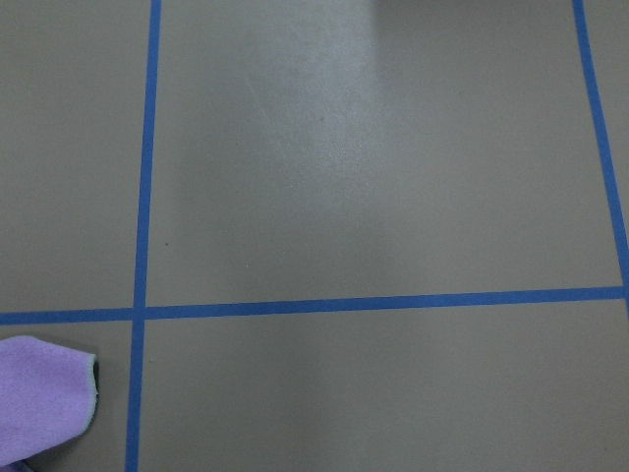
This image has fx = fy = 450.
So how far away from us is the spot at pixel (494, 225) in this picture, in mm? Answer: 380 millimeters
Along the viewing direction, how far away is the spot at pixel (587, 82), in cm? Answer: 40.6 centimeters
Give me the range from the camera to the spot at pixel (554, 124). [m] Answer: 0.398 meters
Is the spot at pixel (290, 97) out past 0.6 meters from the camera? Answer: no
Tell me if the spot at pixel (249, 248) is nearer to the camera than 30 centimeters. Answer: no
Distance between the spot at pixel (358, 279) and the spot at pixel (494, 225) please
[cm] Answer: 12.3 centimeters
